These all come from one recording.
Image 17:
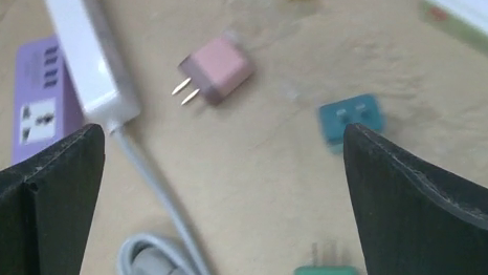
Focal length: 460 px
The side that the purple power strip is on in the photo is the left.
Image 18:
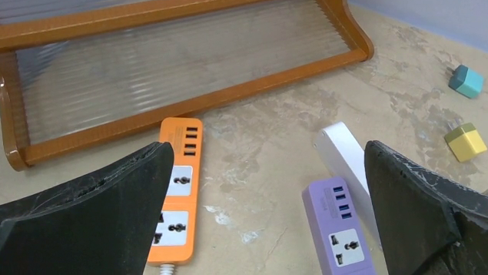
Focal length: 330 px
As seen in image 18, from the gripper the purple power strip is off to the right.
